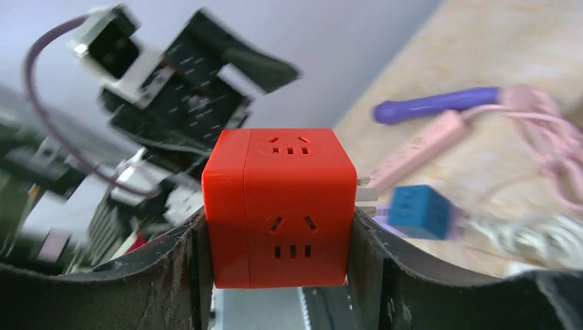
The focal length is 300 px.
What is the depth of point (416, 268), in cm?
7.3
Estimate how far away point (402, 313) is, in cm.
7.5
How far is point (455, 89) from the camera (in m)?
0.534
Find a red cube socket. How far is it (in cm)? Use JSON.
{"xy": [278, 206], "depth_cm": 11.2}
